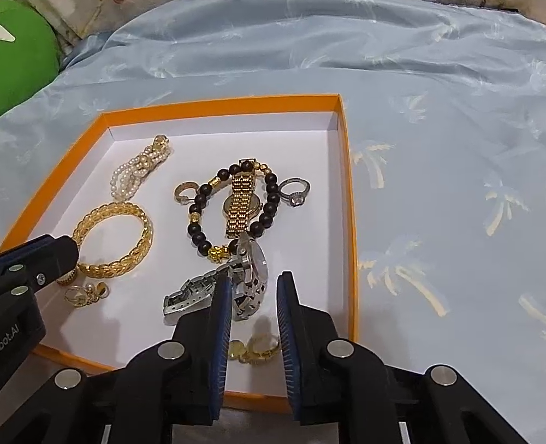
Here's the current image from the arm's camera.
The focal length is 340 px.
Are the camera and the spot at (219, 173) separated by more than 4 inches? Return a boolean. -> True
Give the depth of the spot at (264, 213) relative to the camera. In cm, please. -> Roughly 19.4 centimeters.
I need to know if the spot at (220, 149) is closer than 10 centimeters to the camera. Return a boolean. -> False
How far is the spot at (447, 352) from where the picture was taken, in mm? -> Maybe 132 millimeters.
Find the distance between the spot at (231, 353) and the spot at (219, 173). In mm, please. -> 117 millimeters or so.
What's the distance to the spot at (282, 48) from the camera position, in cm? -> 33.8 centimeters.
